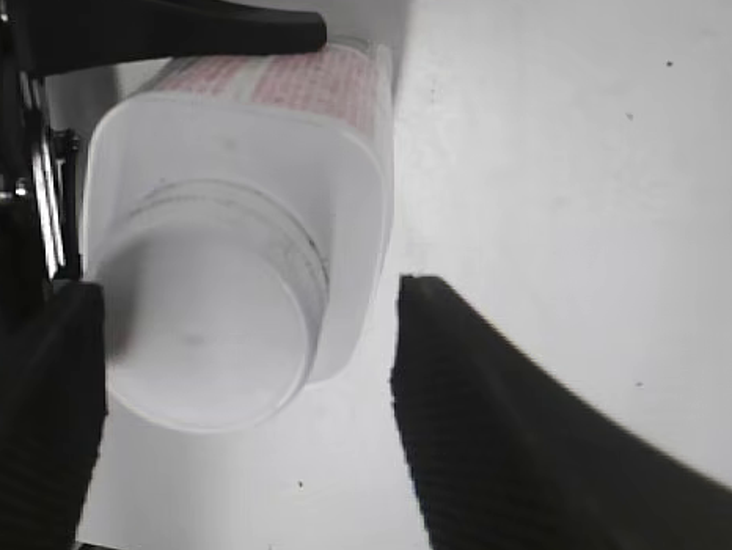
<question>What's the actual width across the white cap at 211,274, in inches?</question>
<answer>approx. 1.3 inches</answer>
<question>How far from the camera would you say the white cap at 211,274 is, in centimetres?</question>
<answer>approx. 10.9 centimetres</answer>
